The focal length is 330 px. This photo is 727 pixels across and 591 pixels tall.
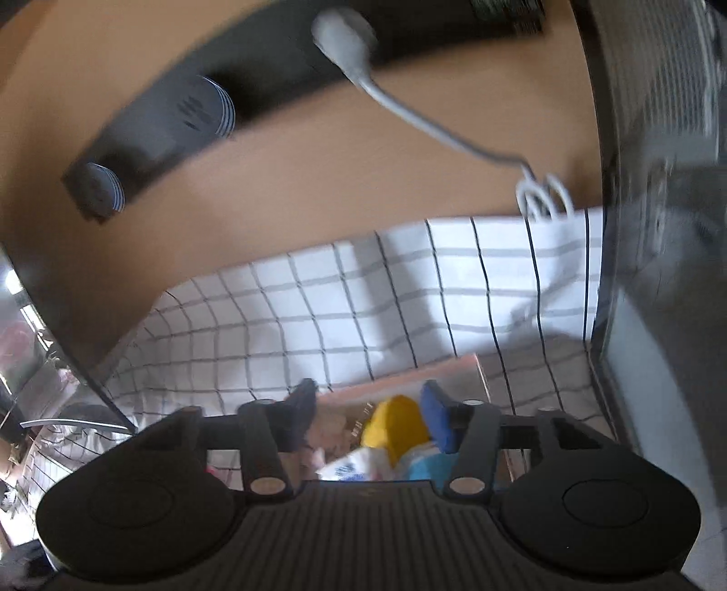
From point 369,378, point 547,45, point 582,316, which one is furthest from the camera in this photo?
point 369,378

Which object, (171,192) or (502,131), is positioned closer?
(502,131)

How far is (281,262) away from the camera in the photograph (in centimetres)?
31.9

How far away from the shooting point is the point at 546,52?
0.591 feet

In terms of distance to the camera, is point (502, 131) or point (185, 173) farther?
point (185, 173)

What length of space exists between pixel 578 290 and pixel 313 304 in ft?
0.81

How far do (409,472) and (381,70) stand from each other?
292 mm

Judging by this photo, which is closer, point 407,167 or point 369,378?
point 407,167

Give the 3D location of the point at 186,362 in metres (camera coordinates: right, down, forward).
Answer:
(-0.242, 0.070, 0.395)

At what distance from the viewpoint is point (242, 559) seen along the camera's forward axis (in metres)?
0.04

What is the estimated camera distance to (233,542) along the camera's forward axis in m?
0.04

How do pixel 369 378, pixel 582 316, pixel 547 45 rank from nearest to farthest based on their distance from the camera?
pixel 547 45 < pixel 582 316 < pixel 369 378

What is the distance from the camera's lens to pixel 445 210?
0.28m

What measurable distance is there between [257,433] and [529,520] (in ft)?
0.21

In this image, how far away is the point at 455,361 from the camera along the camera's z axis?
292mm

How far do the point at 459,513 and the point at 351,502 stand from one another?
0.059ft

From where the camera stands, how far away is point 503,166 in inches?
9.68

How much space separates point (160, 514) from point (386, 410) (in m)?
0.23

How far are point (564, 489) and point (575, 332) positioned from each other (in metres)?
0.29

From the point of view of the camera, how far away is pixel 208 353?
1.265 ft

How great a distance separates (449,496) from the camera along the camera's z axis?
0.05 meters

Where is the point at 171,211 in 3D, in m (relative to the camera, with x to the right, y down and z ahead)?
(-0.208, -0.102, 0.300)

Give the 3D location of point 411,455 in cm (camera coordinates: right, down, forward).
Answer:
(2.9, 10.5, 22.7)
